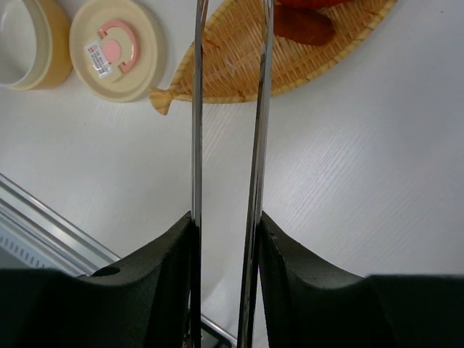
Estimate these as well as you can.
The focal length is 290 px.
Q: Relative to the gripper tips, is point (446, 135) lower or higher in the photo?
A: higher
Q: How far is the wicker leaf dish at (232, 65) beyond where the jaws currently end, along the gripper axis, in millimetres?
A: 200
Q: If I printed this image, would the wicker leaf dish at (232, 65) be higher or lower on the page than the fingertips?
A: higher
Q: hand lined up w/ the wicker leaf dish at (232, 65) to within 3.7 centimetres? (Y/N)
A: Y
